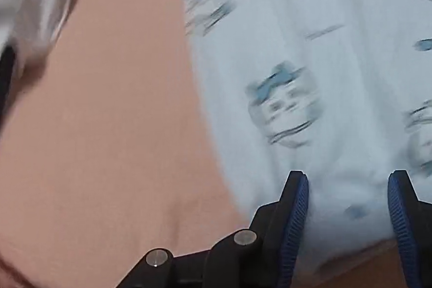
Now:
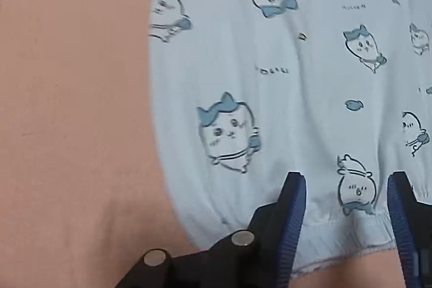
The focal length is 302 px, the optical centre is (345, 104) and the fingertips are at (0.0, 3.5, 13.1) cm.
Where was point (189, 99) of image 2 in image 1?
[239, 80]
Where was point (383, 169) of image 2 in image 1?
out of view
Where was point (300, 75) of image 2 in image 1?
[358, 26]
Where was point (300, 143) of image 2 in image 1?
[370, 100]
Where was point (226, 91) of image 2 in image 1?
[282, 60]
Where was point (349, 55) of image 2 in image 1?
out of view
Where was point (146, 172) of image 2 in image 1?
[203, 164]
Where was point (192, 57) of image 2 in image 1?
[236, 39]
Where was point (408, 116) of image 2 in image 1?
out of view
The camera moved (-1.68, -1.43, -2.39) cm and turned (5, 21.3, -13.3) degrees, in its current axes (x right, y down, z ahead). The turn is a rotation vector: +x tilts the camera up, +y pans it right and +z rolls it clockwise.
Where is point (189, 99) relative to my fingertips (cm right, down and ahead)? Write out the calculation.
In image 1: (239, 80)
Lens distortion: too large to triangulate
Depth: about 13.3 cm
Right of the camera: about -7.6 cm
Down from the camera: about -0.3 cm
From the fingertips = (right, down, depth) - fingertips = (-7.6, -0.3, 13.3) - (0.0, 3.5, 13.1) = (-7.6, -3.8, 0.2) cm
Is that point where the fingertips would close? no
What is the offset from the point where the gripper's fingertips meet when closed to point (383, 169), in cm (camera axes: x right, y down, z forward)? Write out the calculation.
In image 1: out of view, so can't triangulate
Depth: about 18.0 cm
Right of the camera = (x - centre x) * depth / focal length = (383 - 345) * 18.0 / 302 = 2.3 cm
Down from the camera = (y - centre y) * depth / focal length = (169 - 104) * 18.0 / 302 = 3.9 cm
From the fingertips = (right, down, depth) - fingertips = (2.3, 3.9, 18.0) - (0.0, 3.5, 13.1) = (2.3, 0.4, 4.9) cm
Is that point where the fingertips would close? no
